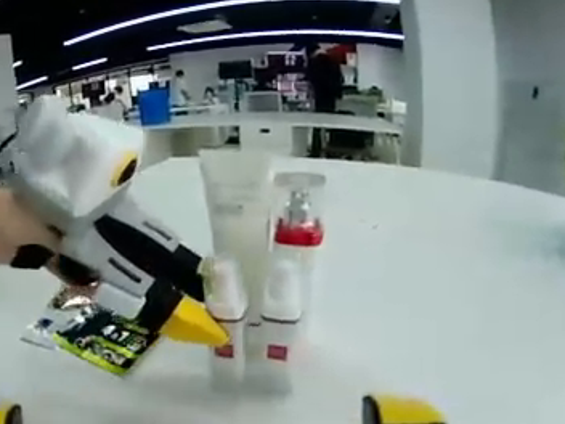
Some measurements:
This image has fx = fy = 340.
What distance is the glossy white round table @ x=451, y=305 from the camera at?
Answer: About 0.377 m.
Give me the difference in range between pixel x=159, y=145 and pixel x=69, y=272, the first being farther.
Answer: About 2.546 m.
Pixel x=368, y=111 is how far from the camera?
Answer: About 3.414 m.
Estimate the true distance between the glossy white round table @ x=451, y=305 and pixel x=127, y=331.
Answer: About 0.387 m.
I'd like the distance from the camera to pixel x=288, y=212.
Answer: About 0.261 m.
